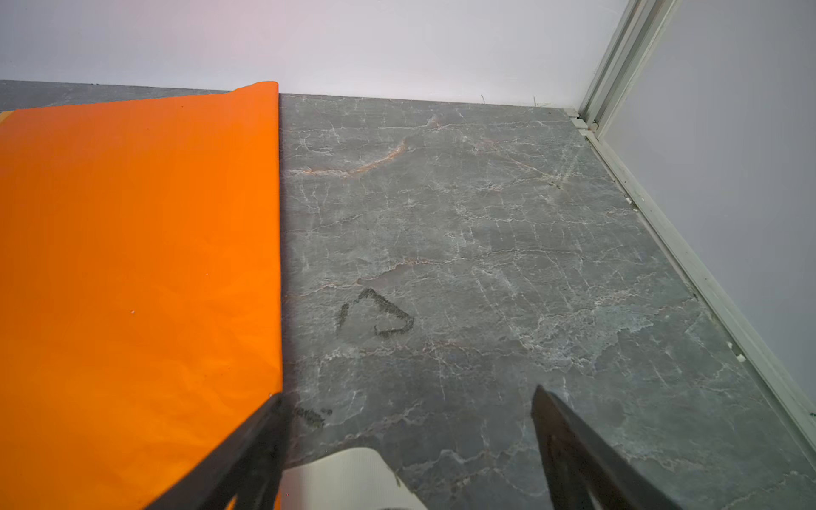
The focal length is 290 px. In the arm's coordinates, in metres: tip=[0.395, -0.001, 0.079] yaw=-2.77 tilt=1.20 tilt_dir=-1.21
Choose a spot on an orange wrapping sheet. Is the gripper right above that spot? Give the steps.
Orange wrapping sheet: pixel (140, 209)
Where the gripper would land: (405, 447)
Error right in the picture ≈ -0.216 m
Error up in the picture ≈ 0.151 m
Picture right, in the arm's axes = (cos(yaw), sin(yaw)) = (cos(-2.77), sin(-2.77)) = (-0.932, -0.363)
Picture up, in the arm's axes = (-sin(yaw), cos(yaw)) = (0.363, -0.932)
Move = error right × picture right + error up × picture up = -0.216 × (-0.932, -0.363) + 0.151 × (0.363, -0.932) = (0.256, -0.062) m
Goal = tip + move = (0.395, -0.001) + (0.256, -0.062) = (0.651, -0.063) m
Length of the move = √(0.256² + (-0.062)²) = 0.263 m
Lined up (within 0.02 m)? 0.263 ≥ 0.02, so no
